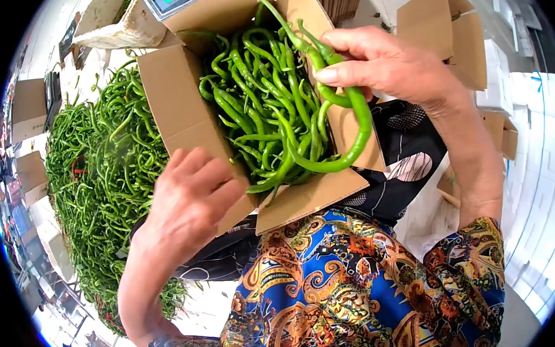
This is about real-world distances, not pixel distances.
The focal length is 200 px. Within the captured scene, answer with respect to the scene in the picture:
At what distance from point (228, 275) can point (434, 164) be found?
0.457 m

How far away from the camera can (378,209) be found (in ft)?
1.164

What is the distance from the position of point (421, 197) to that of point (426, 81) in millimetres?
866

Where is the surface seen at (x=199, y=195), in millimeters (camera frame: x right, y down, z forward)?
(-67, 19, 157)

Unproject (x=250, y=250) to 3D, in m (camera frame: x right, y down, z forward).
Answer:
(-0.056, 0.155, 0.371)

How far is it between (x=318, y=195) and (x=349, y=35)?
222mm

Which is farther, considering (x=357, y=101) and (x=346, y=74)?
(x=357, y=101)

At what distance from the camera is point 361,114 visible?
0.546 ft

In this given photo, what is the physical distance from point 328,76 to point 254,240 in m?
0.333

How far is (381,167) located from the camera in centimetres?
24.8

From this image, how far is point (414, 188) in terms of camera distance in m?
0.305

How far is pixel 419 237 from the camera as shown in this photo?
739 millimetres

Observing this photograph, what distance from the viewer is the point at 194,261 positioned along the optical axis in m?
0.308

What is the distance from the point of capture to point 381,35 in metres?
0.105

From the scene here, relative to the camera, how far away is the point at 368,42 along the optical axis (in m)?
0.114

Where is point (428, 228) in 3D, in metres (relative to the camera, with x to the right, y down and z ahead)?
(0.747, 0.280, 0.724)

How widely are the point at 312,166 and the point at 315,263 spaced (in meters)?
0.147

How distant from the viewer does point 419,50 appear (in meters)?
0.095

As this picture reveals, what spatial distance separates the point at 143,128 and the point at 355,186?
1.964 ft
